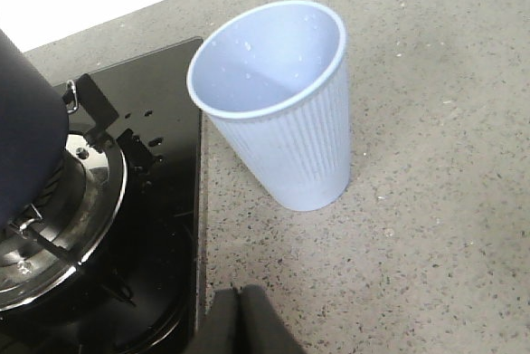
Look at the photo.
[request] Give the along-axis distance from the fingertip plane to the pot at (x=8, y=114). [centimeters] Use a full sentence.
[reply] Ignoring sideways offset, the pot at (x=8, y=114) is ahead of the fingertips along the gripper's axis by 16.2 centimeters.
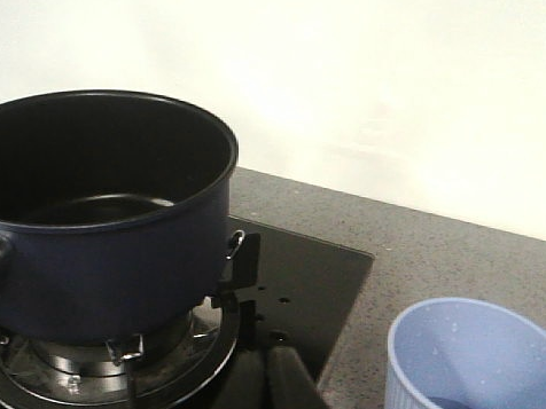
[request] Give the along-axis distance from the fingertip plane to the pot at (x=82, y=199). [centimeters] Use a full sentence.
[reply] Ignoring sideways offset, the pot at (x=82, y=199) is ahead of the fingertips along the gripper's axis by 29.2 centimeters.
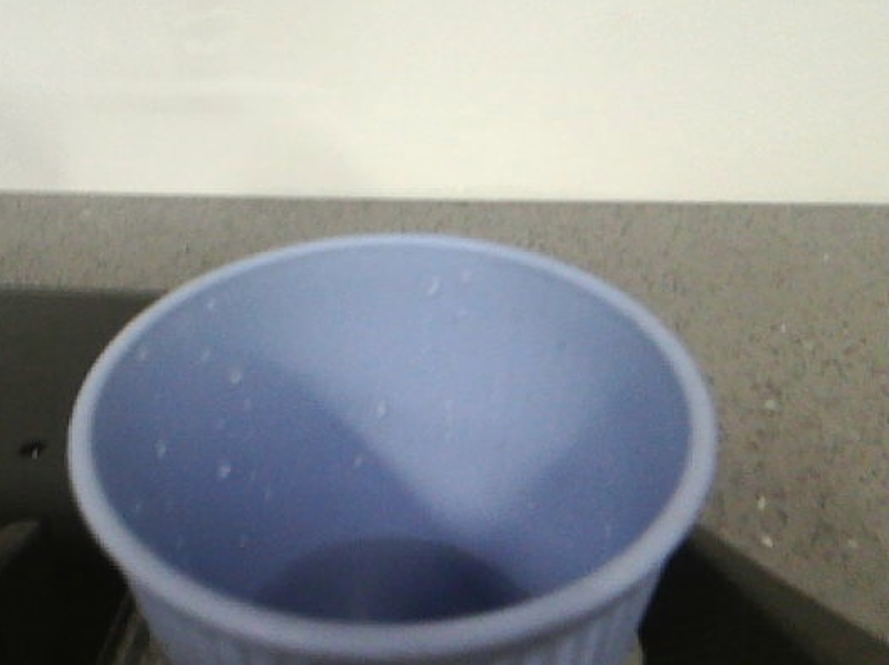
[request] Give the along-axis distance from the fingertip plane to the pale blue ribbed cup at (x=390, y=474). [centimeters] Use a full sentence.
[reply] Ignoring sideways offset, the pale blue ribbed cup at (x=390, y=474) is ahead of the fingertips along the gripper's axis by 2.9 centimeters.
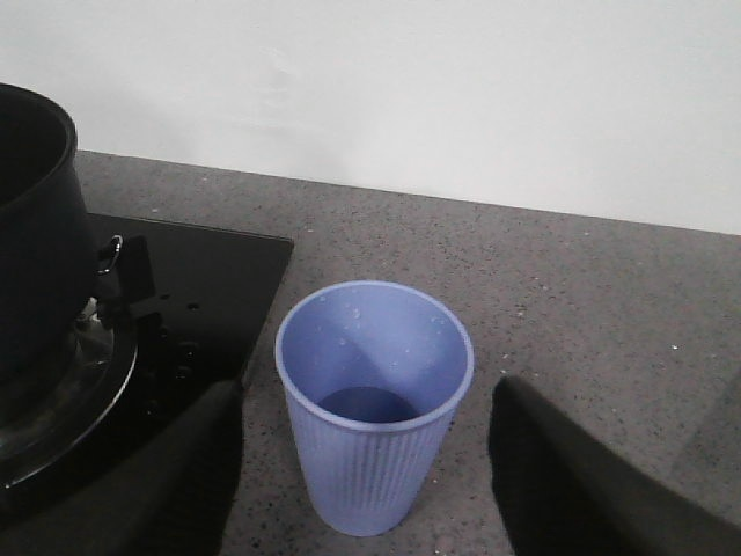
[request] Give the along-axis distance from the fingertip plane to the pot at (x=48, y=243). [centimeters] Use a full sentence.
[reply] Ignoring sideways offset, the pot at (x=48, y=243) is ahead of the fingertips along the gripper's axis by 14.2 centimeters.
